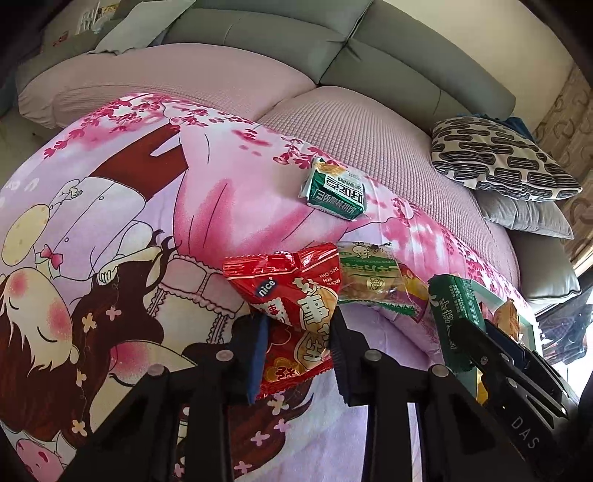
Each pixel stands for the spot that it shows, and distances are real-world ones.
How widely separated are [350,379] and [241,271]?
2.76 inches

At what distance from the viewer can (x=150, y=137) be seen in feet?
0.592

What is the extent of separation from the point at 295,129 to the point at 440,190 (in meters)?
0.287

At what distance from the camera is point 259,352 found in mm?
88

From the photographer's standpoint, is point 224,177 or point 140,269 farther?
point 224,177

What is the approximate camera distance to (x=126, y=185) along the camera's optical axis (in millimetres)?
143

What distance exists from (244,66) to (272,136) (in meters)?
0.421

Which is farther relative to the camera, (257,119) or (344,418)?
(257,119)

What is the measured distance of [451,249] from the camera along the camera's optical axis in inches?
10.62

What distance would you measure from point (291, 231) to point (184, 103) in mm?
262

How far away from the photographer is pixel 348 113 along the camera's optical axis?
1.346 feet

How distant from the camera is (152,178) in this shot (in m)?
0.156

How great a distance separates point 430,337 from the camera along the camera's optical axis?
0.154 meters

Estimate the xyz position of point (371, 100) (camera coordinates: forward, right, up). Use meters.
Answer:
(0.600, 0.254, 0.517)

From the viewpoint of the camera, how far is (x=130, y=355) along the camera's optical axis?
0.336 ft

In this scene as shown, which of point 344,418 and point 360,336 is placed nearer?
point 360,336

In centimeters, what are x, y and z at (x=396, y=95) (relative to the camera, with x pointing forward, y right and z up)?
(59.9, 35.6, 56.6)
